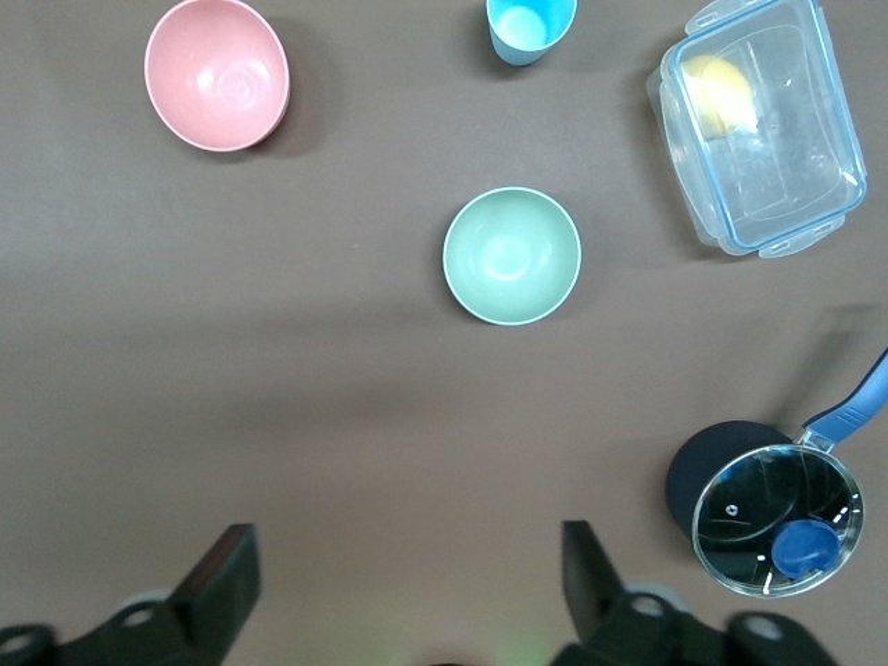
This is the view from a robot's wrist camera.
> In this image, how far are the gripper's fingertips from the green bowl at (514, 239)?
17.3in
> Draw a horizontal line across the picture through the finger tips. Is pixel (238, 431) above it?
yes
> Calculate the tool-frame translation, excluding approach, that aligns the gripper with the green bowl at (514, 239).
right: 3.3in, then up: 4.5in
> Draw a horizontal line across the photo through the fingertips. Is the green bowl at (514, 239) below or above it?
above
